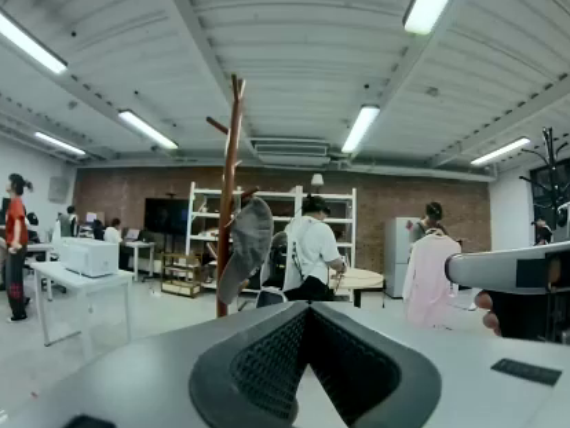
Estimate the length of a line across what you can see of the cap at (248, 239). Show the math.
Actual span: about 25.5 cm
Edges: (237, 294), (258, 199)
Span in pixels = sqrt((258 - 237)^2 + (294 - 199)^2) = 97 px
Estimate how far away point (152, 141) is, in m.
3.060
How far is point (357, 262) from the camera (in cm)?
381.1
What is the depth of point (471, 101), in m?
2.059
